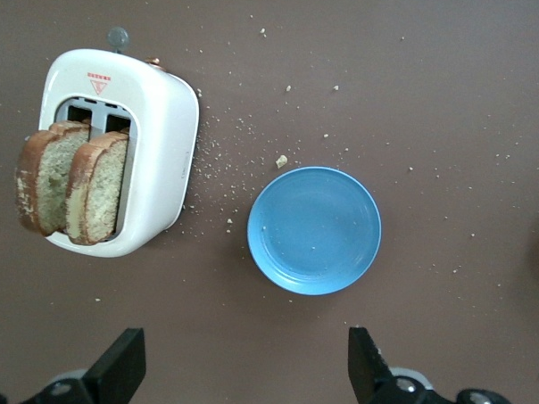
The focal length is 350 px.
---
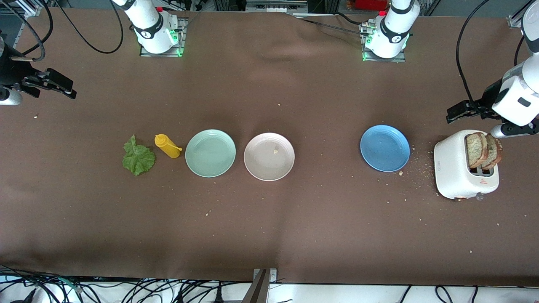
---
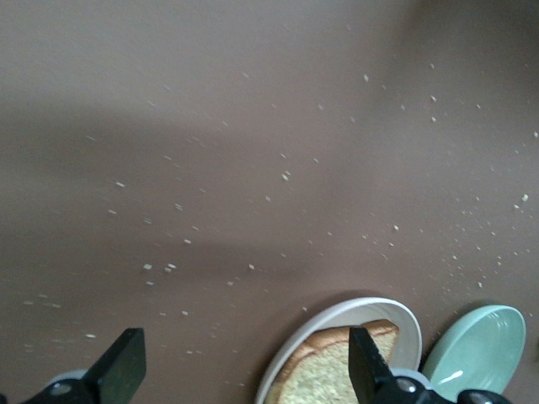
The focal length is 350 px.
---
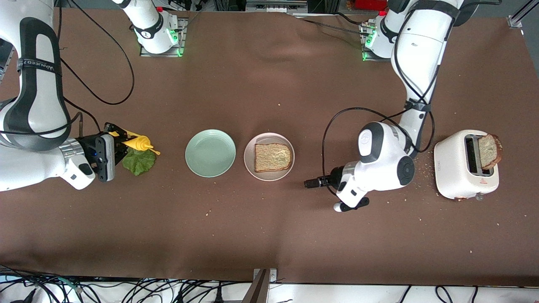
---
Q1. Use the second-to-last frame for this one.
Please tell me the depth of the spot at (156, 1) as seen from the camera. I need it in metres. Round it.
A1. 0.20 m.

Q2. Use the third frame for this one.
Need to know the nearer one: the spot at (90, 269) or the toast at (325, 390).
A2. The spot at (90, 269).

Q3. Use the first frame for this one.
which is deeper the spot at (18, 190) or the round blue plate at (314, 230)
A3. The round blue plate at (314, 230).

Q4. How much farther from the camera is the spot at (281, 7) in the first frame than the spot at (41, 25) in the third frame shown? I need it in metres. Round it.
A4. 0.30 m.

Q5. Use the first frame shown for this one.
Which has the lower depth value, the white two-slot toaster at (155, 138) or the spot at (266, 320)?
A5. The white two-slot toaster at (155, 138).

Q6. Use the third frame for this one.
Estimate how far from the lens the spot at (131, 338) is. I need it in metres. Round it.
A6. 0.14 m.

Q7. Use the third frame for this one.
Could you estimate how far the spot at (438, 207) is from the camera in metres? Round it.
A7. 0.36 m.

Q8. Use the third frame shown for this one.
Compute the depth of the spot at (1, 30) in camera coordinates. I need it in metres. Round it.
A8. 0.17 m.

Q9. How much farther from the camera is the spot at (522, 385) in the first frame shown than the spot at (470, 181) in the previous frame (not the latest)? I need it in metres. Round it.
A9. 0.20 m.

